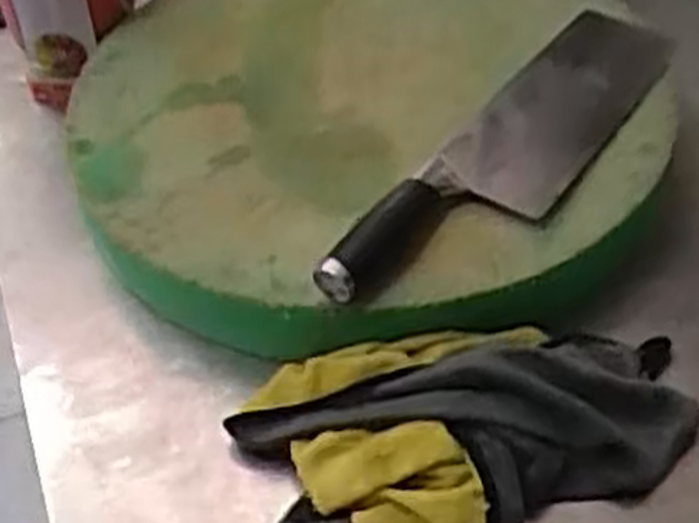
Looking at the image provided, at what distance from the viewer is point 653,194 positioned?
0.729 metres

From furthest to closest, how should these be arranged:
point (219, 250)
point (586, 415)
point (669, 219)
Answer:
point (669, 219) → point (219, 250) → point (586, 415)

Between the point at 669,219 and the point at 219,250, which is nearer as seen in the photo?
the point at 219,250

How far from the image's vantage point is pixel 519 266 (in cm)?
67.4

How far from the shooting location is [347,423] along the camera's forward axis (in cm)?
62.8

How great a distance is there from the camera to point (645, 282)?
737mm

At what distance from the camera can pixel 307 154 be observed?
0.799 meters

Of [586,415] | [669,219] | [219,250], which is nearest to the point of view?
[586,415]

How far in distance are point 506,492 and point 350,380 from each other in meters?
0.118

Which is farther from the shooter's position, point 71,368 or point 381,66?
point 381,66

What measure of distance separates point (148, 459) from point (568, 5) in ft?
1.524

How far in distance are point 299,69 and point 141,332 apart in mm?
221

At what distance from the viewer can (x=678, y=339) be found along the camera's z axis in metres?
0.709

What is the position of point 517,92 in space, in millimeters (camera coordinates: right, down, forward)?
(116, -116, 794)

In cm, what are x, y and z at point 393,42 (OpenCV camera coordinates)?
(3.0, -15.2, 80.0)

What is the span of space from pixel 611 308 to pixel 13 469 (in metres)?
1.118

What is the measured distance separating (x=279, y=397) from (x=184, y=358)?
80 mm

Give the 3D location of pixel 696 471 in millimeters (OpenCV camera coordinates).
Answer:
(189, 115, 617)

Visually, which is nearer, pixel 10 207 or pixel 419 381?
pixel 419 381

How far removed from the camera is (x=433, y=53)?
2.648ft

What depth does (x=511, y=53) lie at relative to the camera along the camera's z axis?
2.667 feet

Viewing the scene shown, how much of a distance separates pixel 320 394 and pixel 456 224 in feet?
0.438

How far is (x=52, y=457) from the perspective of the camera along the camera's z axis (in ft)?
2.168
